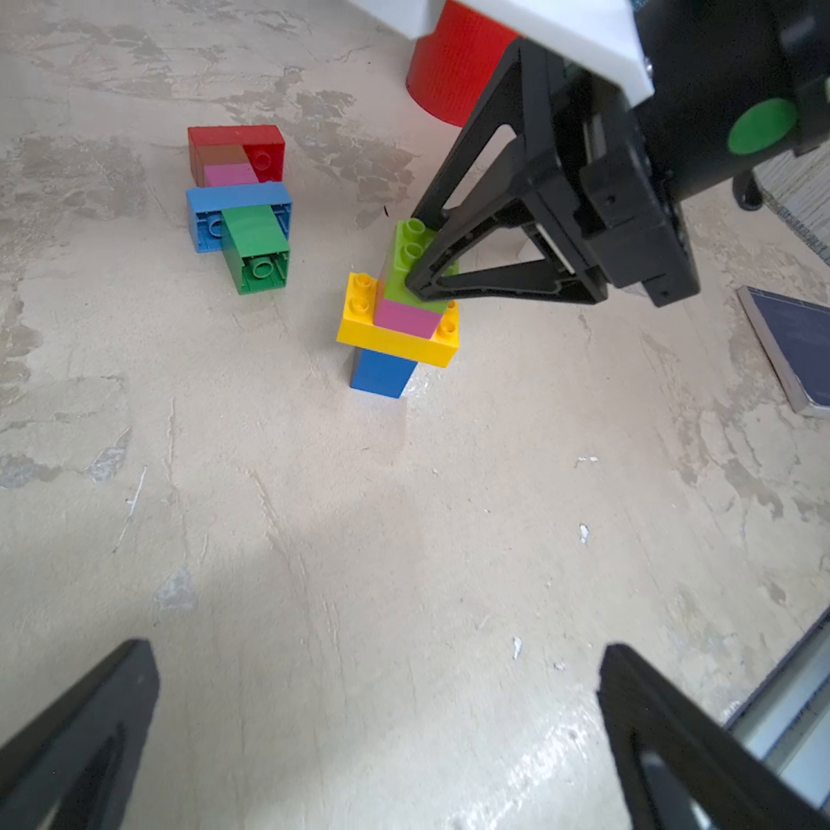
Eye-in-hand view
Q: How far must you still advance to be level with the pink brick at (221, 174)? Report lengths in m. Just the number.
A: 0.266
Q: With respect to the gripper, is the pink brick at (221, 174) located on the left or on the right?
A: left
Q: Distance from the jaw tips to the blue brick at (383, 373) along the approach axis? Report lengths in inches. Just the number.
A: 7.2
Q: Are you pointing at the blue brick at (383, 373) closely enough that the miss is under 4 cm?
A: yep
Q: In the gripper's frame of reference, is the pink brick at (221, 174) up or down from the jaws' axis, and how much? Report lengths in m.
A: 0.075 up
